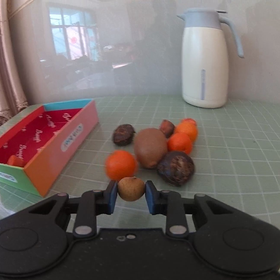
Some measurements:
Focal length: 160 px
**Question:** The red-lined box at [55, 143] — depth (inches)?
**Answer:** It's 9 inches away.

**Question:** I'm trying to tell which is farther from the camera, the small tan longan at [131, 189] or the brown kiwi at [151, 147].
**Answer:** That would be the brown kiwi.

**Question:** Find the distance between the green gridded table at [242, 151] and the brown kiwi at [151, 147]. Use inches.
**Answer:** ~7 inches

